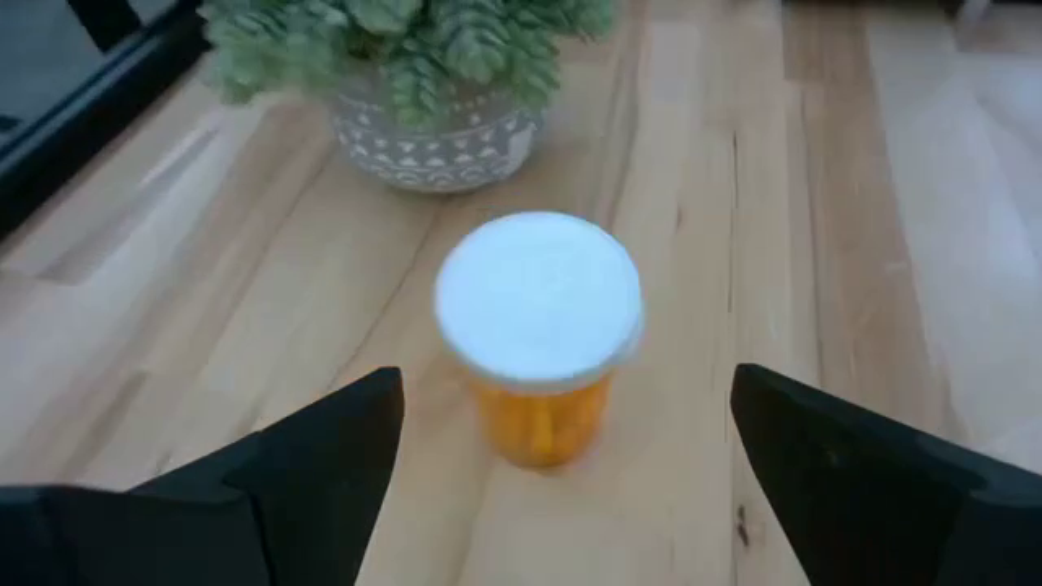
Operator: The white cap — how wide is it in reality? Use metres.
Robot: ~0.044 meters
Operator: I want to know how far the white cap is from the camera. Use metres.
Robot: ~0.109 meters
